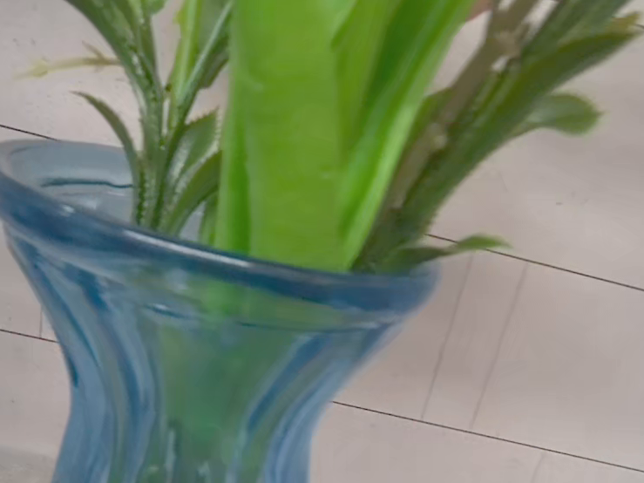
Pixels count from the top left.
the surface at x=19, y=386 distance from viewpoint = 39.6 centimeters
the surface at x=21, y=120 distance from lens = 37.7 centimeters
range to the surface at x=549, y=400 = 40.0 centimeters
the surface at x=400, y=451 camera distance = 40.7 centimeters
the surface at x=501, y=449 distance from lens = 40.7 centimeters
